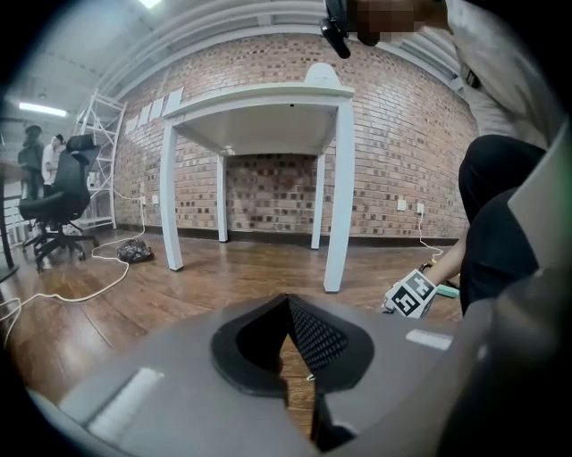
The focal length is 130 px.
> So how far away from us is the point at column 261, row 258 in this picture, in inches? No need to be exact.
It's roughly 30 in from the lens.
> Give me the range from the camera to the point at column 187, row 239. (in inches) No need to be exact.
Close to 41 in.
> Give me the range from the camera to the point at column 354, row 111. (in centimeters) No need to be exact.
Maybe 84 cm.
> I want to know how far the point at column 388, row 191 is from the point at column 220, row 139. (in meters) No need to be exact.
Just about 1.29 m.
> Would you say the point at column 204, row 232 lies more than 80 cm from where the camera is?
yep
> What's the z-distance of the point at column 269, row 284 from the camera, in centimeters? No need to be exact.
It's about 53 cm away.
